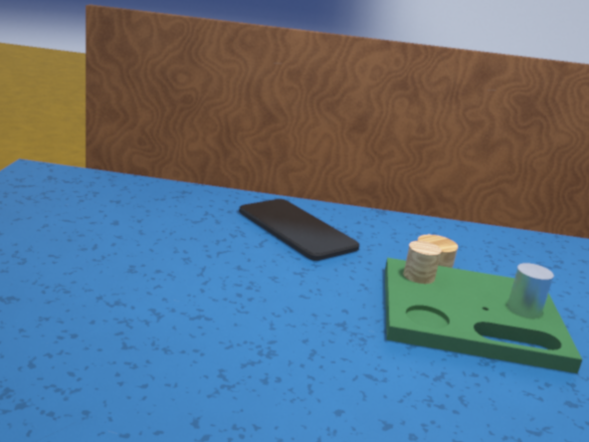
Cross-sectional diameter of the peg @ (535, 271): 0.030 m
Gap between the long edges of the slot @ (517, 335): 0.029 m
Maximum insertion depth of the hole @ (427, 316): 0.005 m
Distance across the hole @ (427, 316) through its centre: 0.038 m
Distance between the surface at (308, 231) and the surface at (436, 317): 0.193 m
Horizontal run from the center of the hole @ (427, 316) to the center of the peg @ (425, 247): 0.076 m
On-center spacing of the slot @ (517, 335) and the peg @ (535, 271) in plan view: 0.053 m
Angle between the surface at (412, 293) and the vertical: 90 deg
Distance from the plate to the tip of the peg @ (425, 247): 0.031 m
